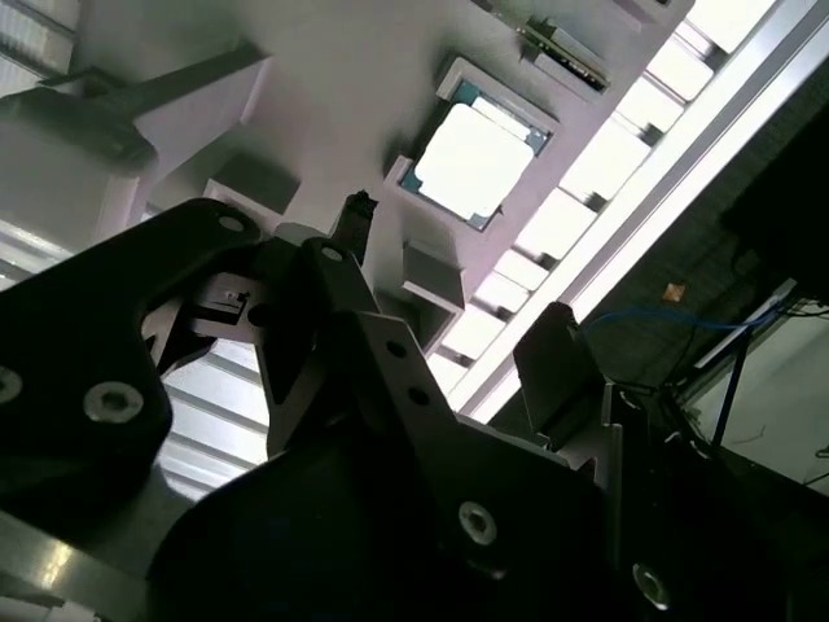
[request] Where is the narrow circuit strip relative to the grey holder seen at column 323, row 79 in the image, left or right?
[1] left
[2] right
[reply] 2
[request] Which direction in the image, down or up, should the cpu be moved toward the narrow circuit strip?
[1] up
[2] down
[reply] 1
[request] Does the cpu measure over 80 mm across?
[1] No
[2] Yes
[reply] 1
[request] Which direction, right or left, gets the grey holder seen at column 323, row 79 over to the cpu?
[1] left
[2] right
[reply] 2
